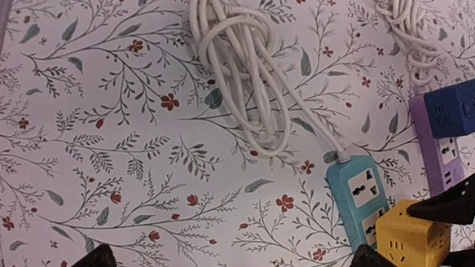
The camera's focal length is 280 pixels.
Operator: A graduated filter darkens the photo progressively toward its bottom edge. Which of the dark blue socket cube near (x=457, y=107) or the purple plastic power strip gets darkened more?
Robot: The purple plastic power strip
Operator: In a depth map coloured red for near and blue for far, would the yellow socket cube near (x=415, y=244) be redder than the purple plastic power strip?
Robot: Yes
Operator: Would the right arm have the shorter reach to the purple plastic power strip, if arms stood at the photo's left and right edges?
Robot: Yes
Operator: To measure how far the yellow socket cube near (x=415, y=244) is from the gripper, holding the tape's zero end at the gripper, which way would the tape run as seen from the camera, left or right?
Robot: Right
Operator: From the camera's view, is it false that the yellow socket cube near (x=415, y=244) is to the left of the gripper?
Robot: Yes
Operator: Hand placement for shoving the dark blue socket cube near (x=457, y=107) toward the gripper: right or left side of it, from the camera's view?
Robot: Right
